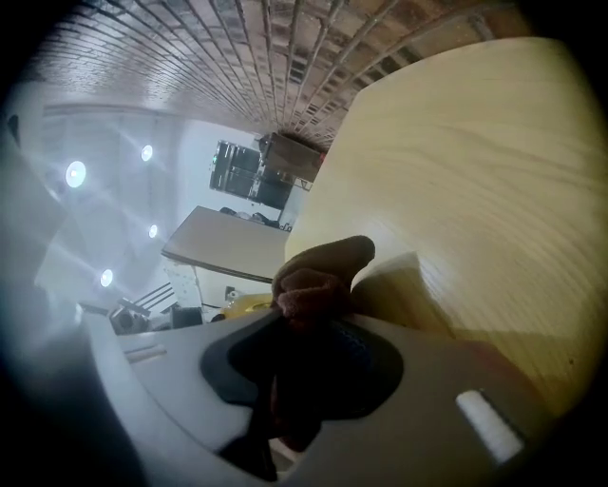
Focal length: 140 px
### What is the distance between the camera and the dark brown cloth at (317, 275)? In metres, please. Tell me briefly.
The dark brown cloth at (317, 275) sits about 0.100 m away.

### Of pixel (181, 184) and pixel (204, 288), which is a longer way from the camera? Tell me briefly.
The more distant is pixel (181, 184).

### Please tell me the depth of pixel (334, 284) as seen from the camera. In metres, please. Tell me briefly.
It's about 0.096 m away.

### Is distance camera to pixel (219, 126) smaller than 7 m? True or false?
True

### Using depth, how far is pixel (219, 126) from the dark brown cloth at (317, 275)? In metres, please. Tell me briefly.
Best guess: 5.787 m.

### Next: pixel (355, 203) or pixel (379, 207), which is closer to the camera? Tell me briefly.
pixel (379, 207)

